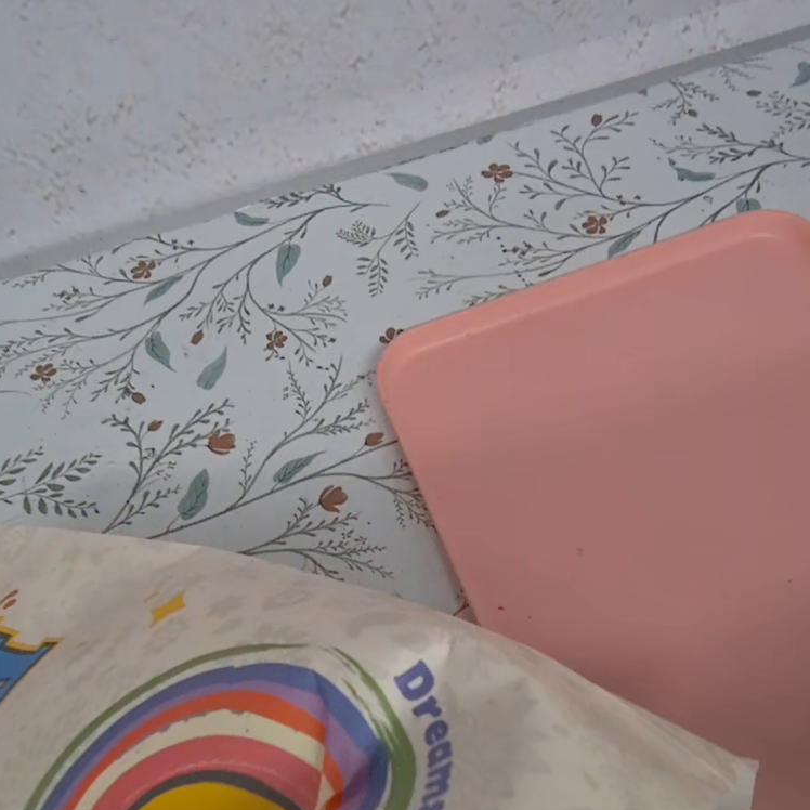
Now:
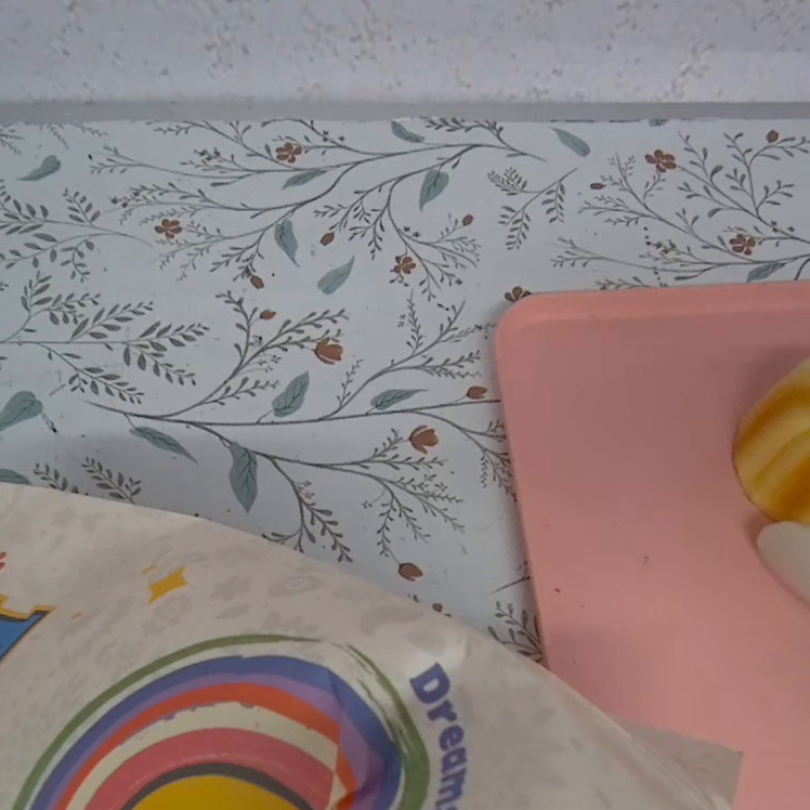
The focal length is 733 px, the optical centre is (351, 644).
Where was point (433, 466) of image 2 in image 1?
[348, 522]
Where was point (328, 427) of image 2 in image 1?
[237, 515]
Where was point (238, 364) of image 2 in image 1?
[136, 481]
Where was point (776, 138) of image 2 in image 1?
[601, 120]
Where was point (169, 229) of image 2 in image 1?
[44, 373]
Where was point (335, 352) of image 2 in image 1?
[227, 441]
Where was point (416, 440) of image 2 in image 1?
[326, 502]
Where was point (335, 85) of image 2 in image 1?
[174, 195]
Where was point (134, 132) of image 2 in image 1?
out of view
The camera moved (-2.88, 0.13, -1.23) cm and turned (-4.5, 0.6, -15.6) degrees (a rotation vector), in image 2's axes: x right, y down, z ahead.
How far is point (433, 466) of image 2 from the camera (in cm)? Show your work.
Same point in image 1: (348, 522)
Lens distortion: small, but non-square pixels can throw off triangulation
Depth by eye ≈ 39.0 cm
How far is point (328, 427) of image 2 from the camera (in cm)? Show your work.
Same point in image 1: (237, 515)
Lens distortion: small, but non-square pixels can throw off triangulation
Depth by eye ≈ 39.7 cm
